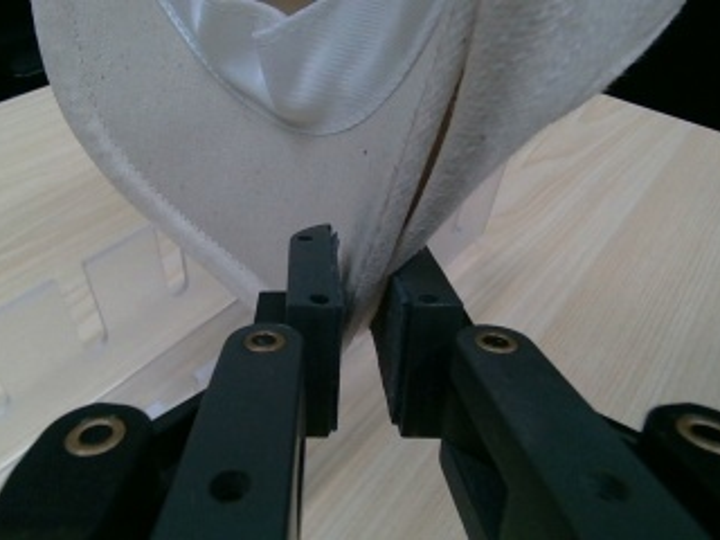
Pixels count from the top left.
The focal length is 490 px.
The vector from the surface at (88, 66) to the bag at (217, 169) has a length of six centimetres.
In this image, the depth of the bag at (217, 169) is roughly seventeen centimetres.
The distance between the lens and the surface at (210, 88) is sixteen centimetres.
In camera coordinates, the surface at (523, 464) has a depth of six centimetres.
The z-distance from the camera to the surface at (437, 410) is nine centimetres.
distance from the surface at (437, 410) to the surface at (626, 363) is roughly eighteen centimetres
